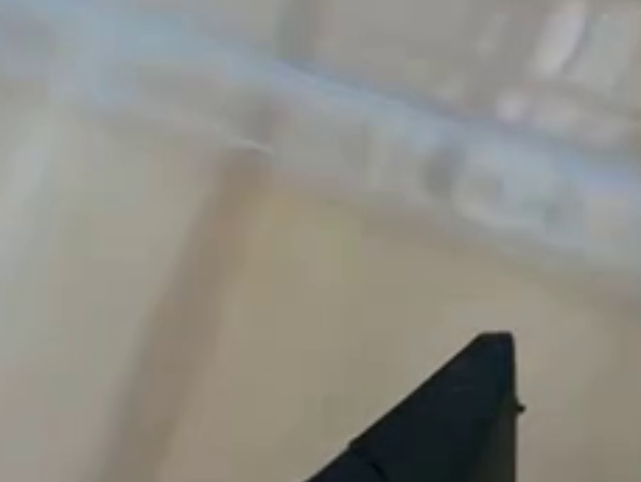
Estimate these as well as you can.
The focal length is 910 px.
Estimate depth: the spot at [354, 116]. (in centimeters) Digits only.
17.6
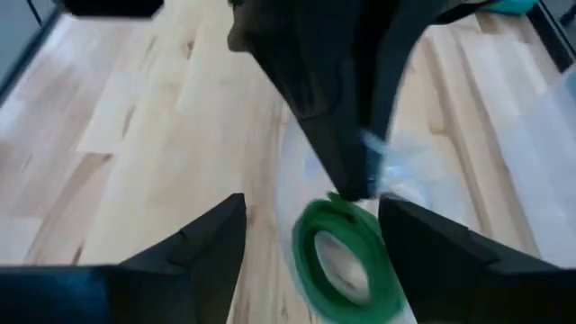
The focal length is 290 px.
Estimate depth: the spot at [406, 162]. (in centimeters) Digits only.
33.5
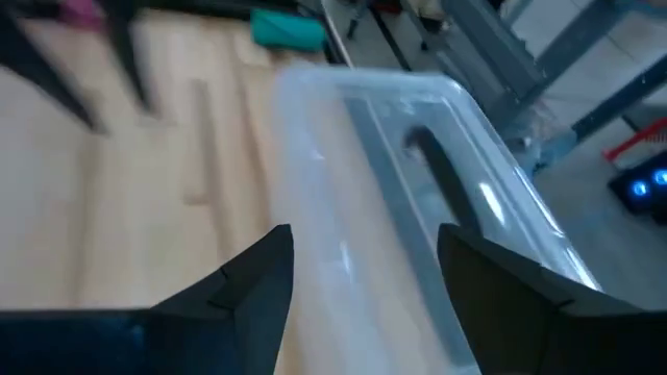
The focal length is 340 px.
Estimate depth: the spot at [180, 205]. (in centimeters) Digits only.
33.3
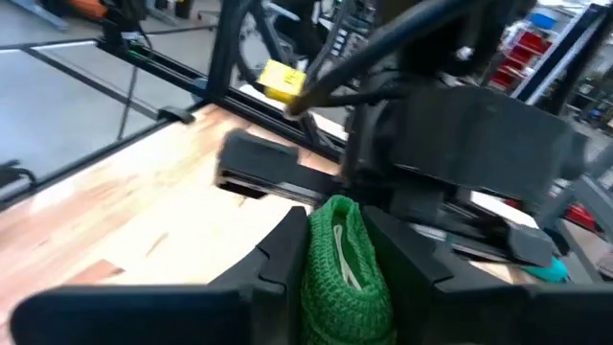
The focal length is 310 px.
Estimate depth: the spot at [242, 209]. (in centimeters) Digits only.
42.8
